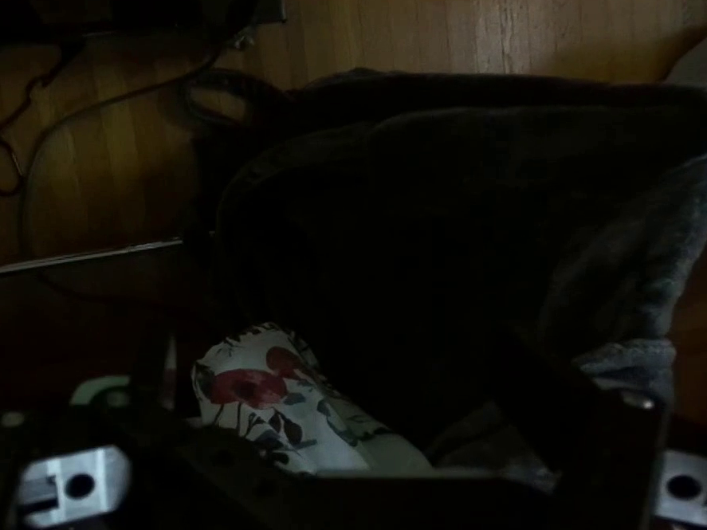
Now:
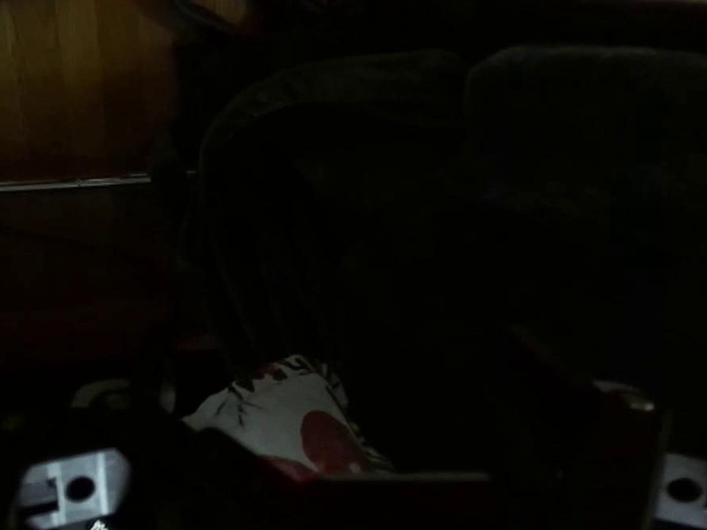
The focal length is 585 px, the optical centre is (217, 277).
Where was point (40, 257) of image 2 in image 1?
[103, 312]
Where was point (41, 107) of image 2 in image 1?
[97, 199]
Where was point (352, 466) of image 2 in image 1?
[296, 371]
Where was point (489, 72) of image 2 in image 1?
[377, 133]
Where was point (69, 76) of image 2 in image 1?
[117, 173]
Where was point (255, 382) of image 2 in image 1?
[241, 336]
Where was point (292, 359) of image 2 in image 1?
[266, 324]
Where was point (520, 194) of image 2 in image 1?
[406, 206]
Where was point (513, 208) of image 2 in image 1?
[404, 216]
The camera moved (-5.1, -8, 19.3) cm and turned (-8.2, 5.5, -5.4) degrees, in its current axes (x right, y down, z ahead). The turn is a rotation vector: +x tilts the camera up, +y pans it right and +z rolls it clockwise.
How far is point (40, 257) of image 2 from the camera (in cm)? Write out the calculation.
In image 1: (103, 312)
Lens distortion: small
Corrected for the turn = (103, 312) rotated by (8.2, -5.5, 5.4) degrees = (44, 214)
Shift in y = 214 - 257 = -43 px
Pixels from centre = 214 - 277 = -63 px
Depth = (focal length * move down - pixels from centre * move ahead) / shift = (585 * (-8) - (-63) * 19.3) / (-43) = (-4680 - (-1215.9)) / (-43) = -3464.1 / (-43) = 80.6 cm
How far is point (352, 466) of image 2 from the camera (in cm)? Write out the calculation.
In image 1: (296, 371)
Lens distortion: small
Corrected for the turn = (296, 371) rotated by (8.2, -5.5, 5.4) degrees = (234, 290)
Shift in y = 290 - 466 = -176 px
Pixels from centre = 290 - 277 = 13 px
Depth = (focal length * move down - pixels from centre * move ahead) / shift = (585 * (-8) - 13 * 19.3) / (-176) = (-4680 - 250.9) / (-176) = -4930.9 / (-176) = 28.0 cm
